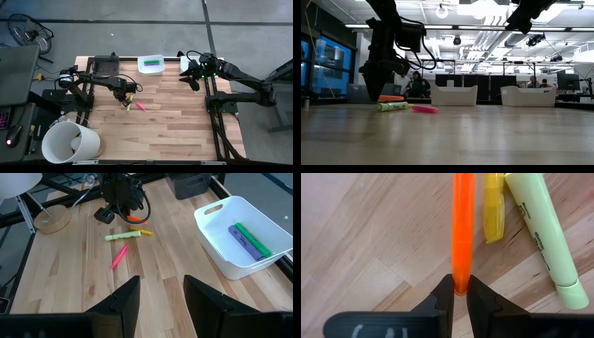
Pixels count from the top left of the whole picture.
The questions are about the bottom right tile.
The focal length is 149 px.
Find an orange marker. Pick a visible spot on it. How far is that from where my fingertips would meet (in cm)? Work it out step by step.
Where the fingertips would meet: at (462, 282), depth ~ 11.0 cm
Orange marker: at (463, 227), depth ~ 8.3 cm
Ahead = object depth - fingertip depth = 8.3 - 11.0 = -2.7 cm
Right of the fingertips ~ -0.2 cm
Down from the fingertips ~ -3.5 cm
Total distance = sqrt(ahead**2 + right**2 + down**2) = sqrt((-2.7)**2 + (-0.2)**2 + (-3.5)**2) = 4.4 cm
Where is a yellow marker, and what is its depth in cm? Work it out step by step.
Pixel: (493, 210)
Edge pixels: (483, 208), (504, 208)
Size in pixels = 504 - 483 = 21 px
Physical size ~ 1.4 cm
Depth = focal length * physical size / size in pixels = 149 * 1.4 / 21 = 9.9 cm
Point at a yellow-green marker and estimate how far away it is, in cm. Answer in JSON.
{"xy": [543, 237], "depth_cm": 10.1}
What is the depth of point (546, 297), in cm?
13.7
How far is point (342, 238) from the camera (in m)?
0.121
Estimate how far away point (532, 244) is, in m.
0.118
